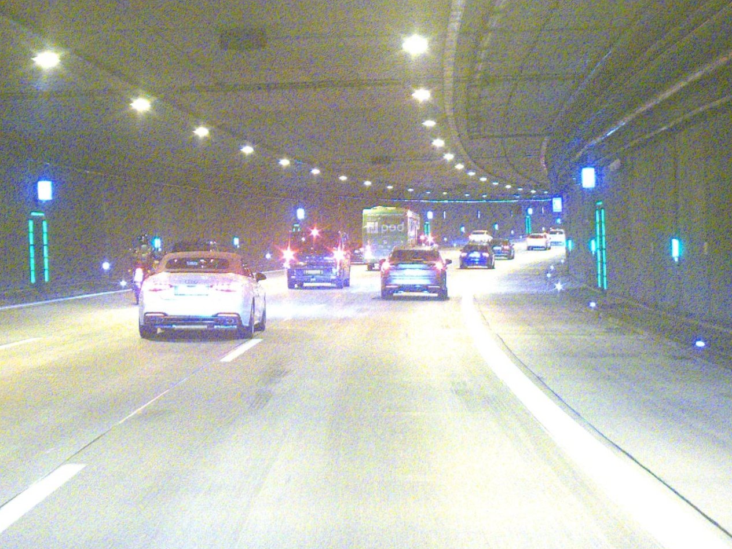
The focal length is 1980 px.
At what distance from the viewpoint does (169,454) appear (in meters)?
14.3

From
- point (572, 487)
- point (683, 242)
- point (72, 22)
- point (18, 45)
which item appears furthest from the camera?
point (683, 242)

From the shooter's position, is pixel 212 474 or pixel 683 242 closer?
pixel 212 474

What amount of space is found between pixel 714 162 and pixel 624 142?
56.4 ft

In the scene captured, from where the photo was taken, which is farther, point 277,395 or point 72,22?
point 72,22

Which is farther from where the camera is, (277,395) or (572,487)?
(277,395)

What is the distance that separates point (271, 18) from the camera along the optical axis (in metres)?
31.7

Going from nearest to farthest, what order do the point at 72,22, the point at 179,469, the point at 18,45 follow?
the point at 179,469
the point at 72,22
the point at 18,45

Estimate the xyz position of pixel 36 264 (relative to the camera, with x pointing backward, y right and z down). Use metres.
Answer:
(-54.77, -9.11, -0.27)

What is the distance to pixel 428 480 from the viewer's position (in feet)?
41.8

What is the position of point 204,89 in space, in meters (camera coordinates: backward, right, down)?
(-45.60, -3.73, -4.22)

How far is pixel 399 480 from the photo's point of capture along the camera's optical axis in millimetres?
12711

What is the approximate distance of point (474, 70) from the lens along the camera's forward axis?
42477 millimetres

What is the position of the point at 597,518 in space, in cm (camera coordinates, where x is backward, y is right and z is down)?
(-1114, 130, 136)

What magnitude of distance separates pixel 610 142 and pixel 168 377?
32.0 meters

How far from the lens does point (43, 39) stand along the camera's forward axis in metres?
33.6

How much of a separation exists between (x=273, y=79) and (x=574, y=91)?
9.49 meters

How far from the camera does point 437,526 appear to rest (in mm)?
10684

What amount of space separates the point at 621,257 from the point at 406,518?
44.9 meters

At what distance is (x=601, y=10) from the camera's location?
1256 inches

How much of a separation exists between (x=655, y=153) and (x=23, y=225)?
18.5 metres

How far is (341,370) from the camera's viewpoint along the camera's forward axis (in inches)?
926

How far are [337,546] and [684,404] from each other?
967 centimetres
